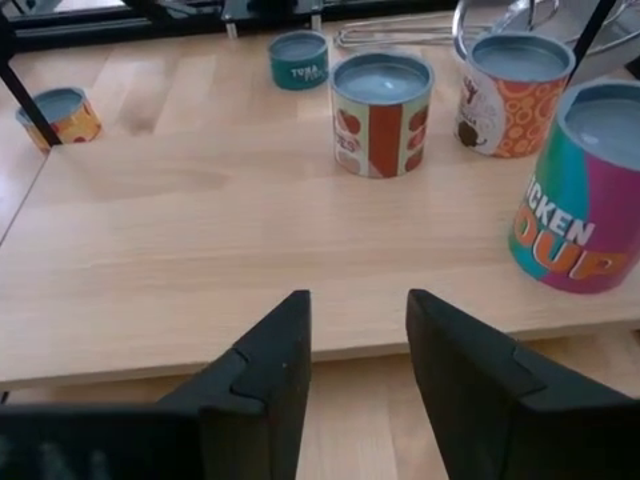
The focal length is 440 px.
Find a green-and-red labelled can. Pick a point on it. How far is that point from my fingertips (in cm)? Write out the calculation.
Where the fingertips would meet: pixel (367, 316), depth ≈ 10.9 cm
Green-and-red labelled can: pixel (383, 82), depth ≈ 28.2 cm
Ahead = object depth - fingertip depth = 28.2 - 10.9 = 17.3 cm
Right of the fingertips ≈ 2.7 cm
Down from the fingertips ≈ -12.3 cm
Total distance = √(ahead² + right² + down²) = √(17.3² + 2.7² + (-12.3)²) = 21.4 cm
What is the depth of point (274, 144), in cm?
32.7
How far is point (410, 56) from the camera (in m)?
0.283
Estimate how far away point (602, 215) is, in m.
0.188
